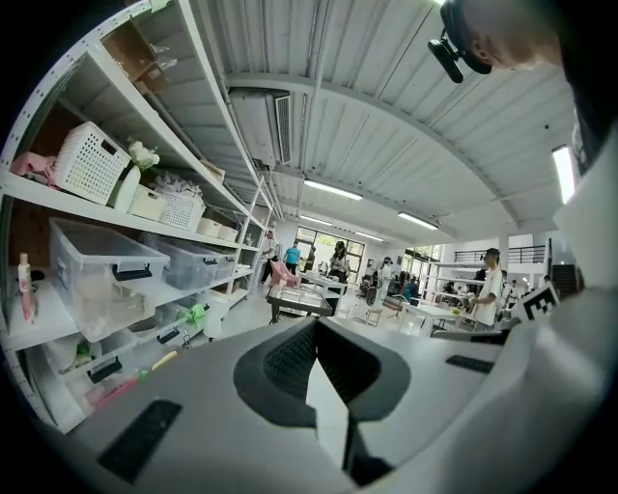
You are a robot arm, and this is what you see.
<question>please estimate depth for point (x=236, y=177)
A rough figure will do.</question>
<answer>1.7 m</answer>
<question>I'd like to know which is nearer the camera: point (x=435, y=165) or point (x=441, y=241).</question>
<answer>point (x=435, y=165)</answer>
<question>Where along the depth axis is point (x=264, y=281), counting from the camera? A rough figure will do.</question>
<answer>4.2 m</answer>
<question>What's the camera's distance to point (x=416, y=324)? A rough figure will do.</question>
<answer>3.2 m</answer>
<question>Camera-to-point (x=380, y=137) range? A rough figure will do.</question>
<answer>1.6 m</answer>
